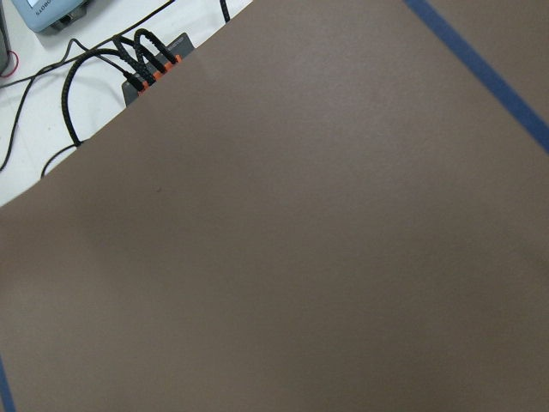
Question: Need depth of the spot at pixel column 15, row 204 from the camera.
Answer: approximately 33.3 cm

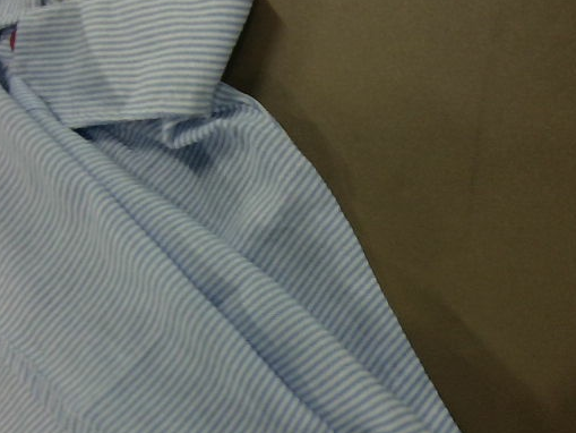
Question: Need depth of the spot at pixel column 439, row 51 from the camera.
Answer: approximately 15.1 cm

